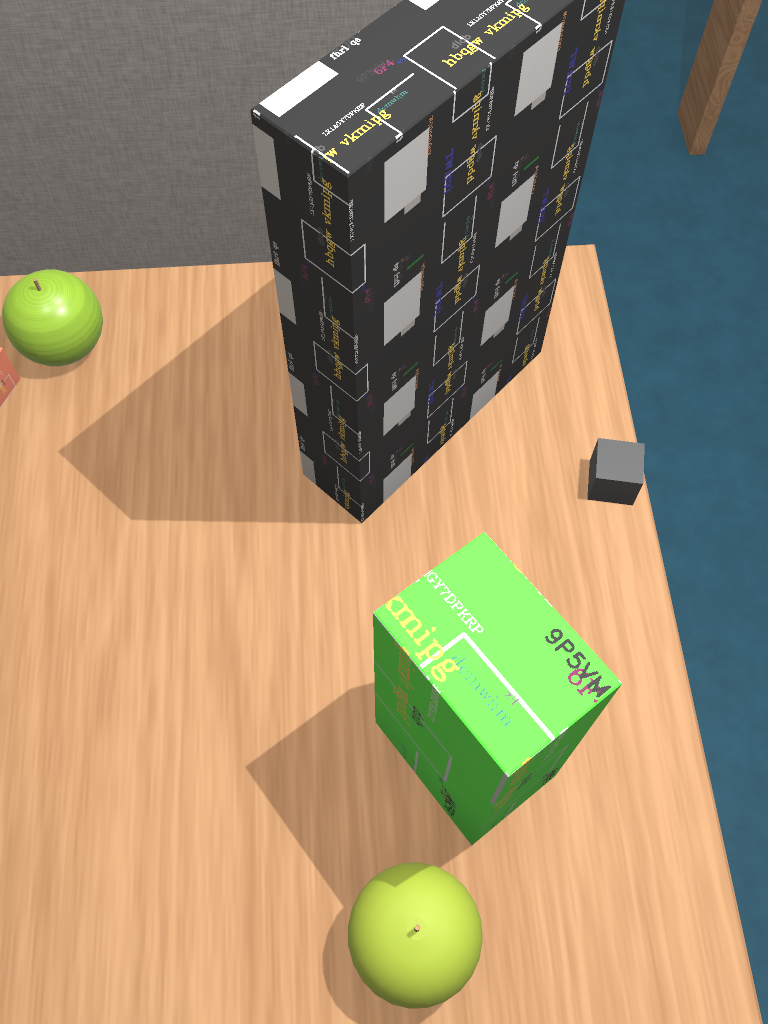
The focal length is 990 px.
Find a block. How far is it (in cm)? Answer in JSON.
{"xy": [616, 471], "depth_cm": 63.0}
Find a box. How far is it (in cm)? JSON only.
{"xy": [424, 221], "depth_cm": 44.9}
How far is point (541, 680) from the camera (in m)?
0.413
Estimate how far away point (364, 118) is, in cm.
39.2
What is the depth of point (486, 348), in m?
0.617
